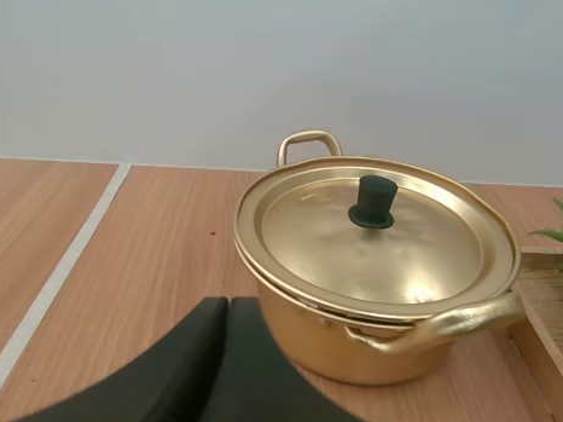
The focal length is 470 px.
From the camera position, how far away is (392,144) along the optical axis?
0.48m

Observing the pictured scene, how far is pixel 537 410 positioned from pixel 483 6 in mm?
327

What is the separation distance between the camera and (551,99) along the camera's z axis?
17.84 inches

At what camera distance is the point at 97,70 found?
0.44 m

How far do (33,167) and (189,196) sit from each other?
0.17 metres

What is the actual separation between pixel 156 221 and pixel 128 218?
0.085 ft

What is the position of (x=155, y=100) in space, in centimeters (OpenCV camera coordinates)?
(-12.5, -10.9, 46.0)

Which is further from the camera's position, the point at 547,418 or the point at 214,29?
the point at 214,29

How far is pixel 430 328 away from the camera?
0.21 metres

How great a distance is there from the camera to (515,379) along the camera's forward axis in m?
0.29

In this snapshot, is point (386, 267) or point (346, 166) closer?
point (386, 267)

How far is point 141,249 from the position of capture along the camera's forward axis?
1.232 ft

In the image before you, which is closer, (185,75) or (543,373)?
(543,373)

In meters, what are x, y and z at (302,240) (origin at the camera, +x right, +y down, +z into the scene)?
(0.012, 0.017, 0.274)

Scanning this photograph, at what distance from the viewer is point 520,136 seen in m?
0.47

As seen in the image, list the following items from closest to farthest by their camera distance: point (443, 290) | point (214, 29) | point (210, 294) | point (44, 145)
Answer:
point (443, 290), point (210, 294), point (214, 29), point (44, 145)

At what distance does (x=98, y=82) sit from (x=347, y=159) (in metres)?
0.26

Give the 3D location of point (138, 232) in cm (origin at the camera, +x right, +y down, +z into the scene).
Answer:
(-12.0, 1.8, 39.5)

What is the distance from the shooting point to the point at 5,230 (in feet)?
1.27

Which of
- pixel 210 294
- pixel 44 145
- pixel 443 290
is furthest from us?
pixel 44 145

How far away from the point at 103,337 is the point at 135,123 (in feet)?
0.81

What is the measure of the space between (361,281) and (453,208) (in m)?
0.11

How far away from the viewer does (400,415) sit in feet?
0.85
